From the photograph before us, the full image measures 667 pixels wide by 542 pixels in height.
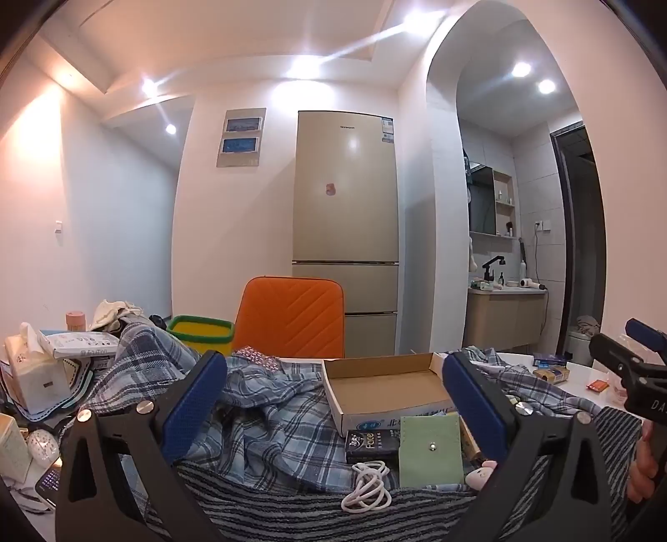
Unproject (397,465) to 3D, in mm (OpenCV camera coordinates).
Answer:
(73, 211, 225)

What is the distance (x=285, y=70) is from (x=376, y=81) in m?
0.733

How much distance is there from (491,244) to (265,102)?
2.143 meters

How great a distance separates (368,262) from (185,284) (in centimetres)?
128.4

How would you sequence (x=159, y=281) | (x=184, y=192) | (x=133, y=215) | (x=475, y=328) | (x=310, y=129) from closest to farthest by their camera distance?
1. (x=310, y=129)
2. (x=475, y=328)
3. (x=184, y=192)
4. (x=133, y=215)
5. (x=159, y=281)

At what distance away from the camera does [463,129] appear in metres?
1.771

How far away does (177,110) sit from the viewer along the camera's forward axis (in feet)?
5.529

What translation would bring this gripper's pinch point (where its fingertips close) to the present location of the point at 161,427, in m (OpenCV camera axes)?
(-0.052, 0.011, -0.076)

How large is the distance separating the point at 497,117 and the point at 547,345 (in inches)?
78.33

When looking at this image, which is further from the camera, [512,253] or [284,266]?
[512,253]

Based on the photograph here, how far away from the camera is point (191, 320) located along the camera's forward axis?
1.610 ft

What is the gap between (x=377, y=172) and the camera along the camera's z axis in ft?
3.938

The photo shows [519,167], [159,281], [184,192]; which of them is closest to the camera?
[184,192]

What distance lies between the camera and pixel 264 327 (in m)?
0.786

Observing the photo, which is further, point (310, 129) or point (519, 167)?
point (519, 167)

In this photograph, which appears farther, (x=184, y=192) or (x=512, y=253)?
(x=512, y=253)

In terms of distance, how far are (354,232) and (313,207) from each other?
228mm

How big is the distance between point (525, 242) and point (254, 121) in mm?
2477

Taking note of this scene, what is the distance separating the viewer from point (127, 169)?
6.856ft

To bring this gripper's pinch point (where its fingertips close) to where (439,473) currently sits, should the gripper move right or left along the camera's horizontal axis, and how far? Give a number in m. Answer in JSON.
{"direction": "right", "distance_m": 0.106}

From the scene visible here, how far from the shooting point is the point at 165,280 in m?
3.076

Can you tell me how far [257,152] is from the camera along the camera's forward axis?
5.270 feet

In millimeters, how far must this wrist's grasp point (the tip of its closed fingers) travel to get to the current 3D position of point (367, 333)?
1142

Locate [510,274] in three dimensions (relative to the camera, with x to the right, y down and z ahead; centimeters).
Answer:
(155.3, -3.4, 185.2)

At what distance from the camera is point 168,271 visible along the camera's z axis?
312.9cm

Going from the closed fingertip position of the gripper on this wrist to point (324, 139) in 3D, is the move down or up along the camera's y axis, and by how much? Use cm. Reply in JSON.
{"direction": "up", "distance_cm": 73.3}

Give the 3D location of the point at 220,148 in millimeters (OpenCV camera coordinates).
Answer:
(-821, -950, 1573)
